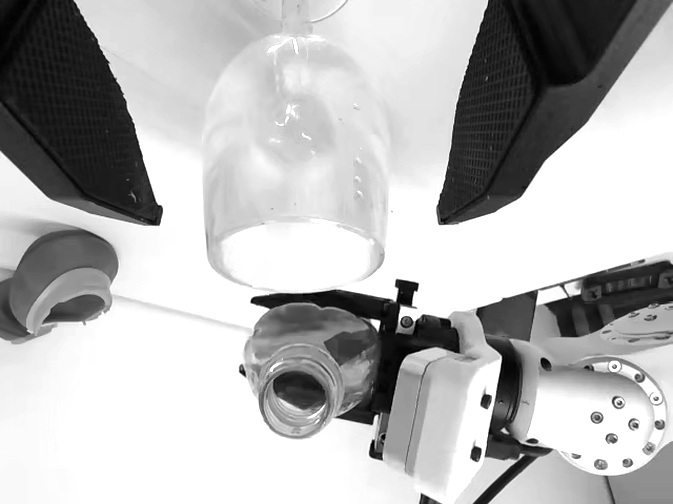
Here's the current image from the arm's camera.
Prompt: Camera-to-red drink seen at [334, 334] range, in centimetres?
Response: 16.4 centimetres

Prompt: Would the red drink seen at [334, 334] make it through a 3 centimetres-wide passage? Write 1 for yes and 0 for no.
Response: 0

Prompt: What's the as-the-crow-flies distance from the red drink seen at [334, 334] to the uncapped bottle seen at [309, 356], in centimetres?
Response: 1.6 centimetres

